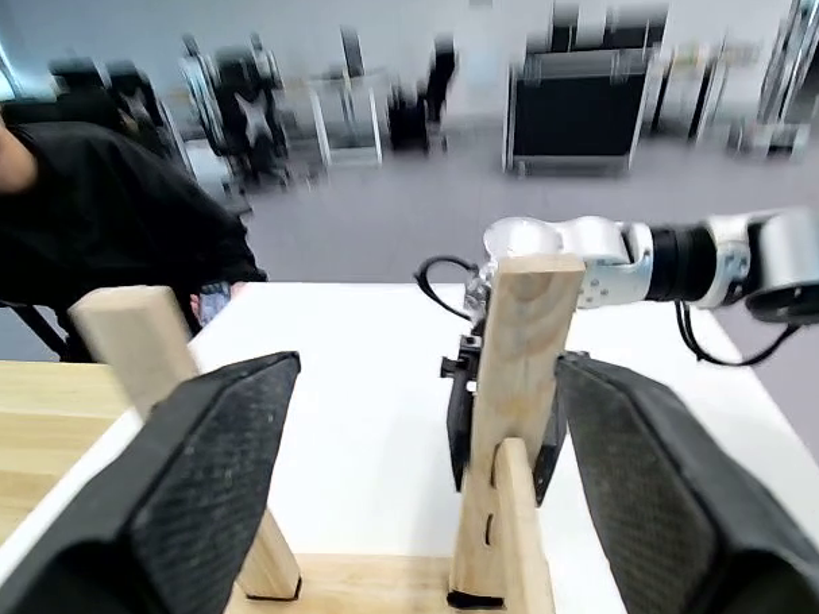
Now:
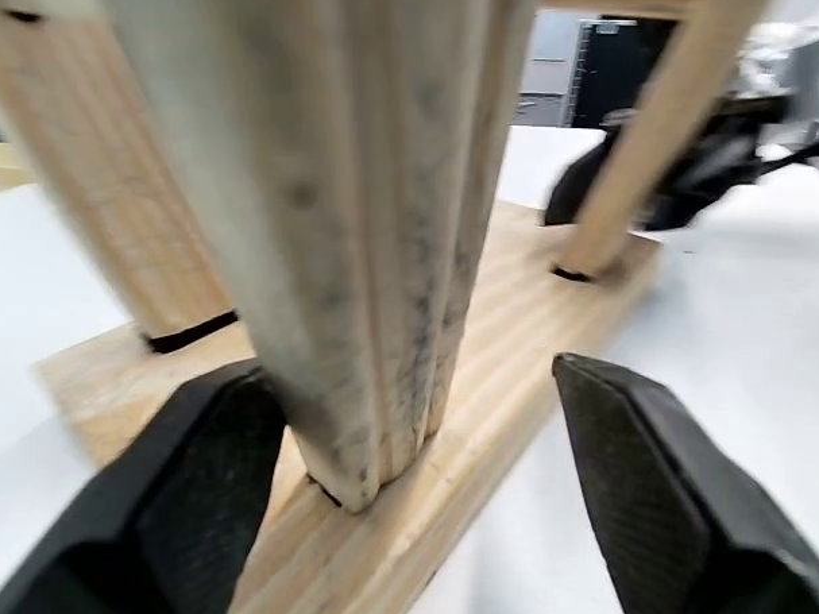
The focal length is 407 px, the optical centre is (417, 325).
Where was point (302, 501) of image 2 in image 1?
out of view
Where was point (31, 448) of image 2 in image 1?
out of view
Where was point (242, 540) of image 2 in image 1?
on the gripper
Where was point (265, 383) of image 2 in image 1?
on the gripper
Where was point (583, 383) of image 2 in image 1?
on the gripper
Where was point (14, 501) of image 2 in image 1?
out of view
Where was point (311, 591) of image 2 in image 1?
out of view
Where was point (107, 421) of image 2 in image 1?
out of view
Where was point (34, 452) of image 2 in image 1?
out of view
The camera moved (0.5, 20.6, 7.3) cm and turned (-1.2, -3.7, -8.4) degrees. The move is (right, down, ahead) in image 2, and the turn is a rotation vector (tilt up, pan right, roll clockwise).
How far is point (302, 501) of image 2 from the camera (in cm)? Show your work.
Match in image 1: out of view, so can't triangulate
Estimated depth: about 10.2 cm
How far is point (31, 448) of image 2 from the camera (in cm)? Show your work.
Match in image 1: out of view, so can't triangulate
Estimated depth: about 15.0 cm
